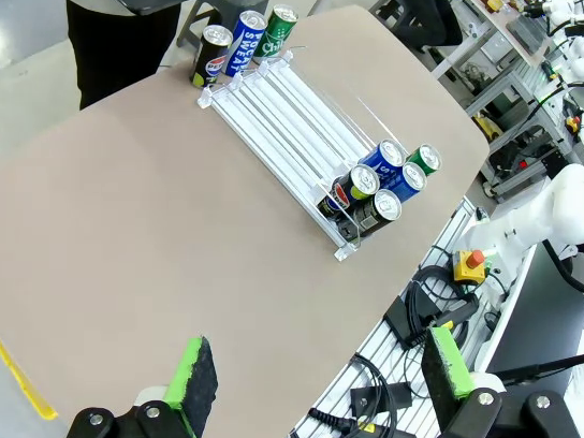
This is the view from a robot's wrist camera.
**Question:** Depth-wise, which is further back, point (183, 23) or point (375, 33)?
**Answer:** Point (183, 23)

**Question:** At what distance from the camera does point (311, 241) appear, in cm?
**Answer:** 65.3 cm

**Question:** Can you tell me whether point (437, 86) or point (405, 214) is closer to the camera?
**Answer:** Point (405, 214)

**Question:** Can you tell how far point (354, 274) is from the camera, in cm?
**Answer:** 66.3 cm

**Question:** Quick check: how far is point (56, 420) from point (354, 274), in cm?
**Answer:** 113.6 cm

